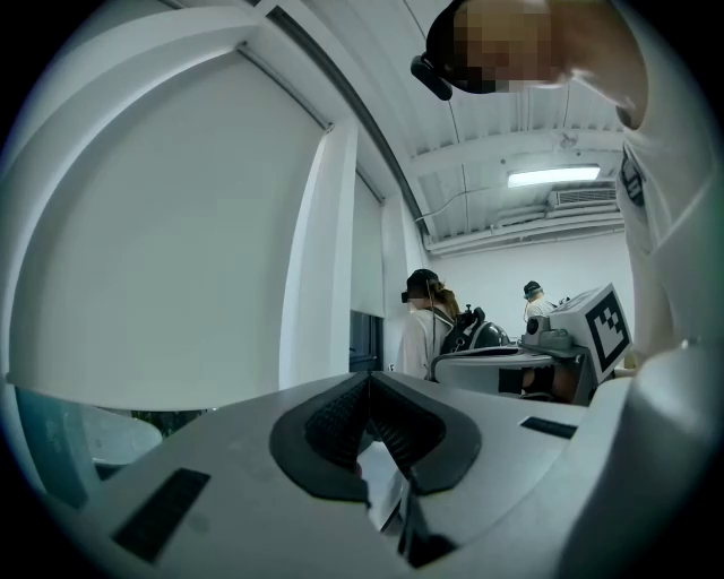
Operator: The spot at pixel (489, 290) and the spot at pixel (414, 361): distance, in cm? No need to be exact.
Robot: 231 cm.
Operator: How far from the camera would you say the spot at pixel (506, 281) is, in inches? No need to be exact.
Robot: 84 in.
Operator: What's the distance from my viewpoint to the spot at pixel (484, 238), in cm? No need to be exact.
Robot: 212 cm.
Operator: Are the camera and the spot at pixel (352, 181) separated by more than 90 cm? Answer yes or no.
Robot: No.
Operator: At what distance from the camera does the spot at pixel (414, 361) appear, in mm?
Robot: 656 mm.
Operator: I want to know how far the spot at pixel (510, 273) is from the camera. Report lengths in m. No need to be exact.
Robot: 2.11 m.
